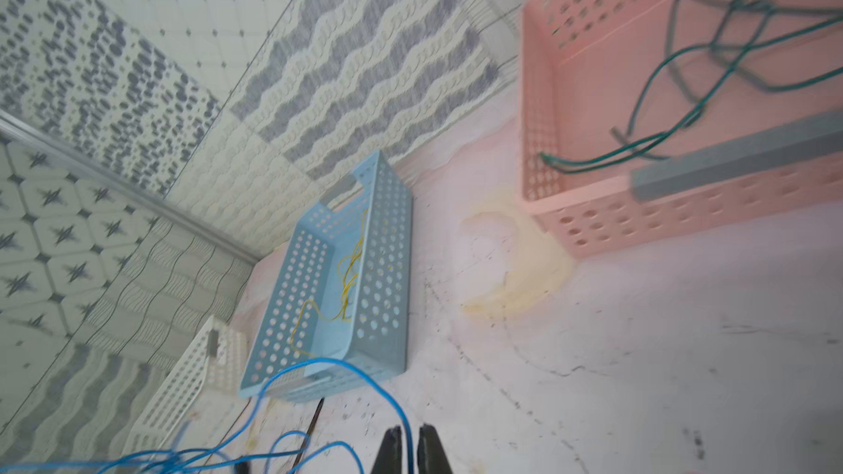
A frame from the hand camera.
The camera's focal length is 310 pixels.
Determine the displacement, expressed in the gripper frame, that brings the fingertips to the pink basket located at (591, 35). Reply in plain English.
The three-part move needed to put the fingertips on the pink basket is 8.1 inches to the right, 5.8 inches up and 14.2 inches forward.
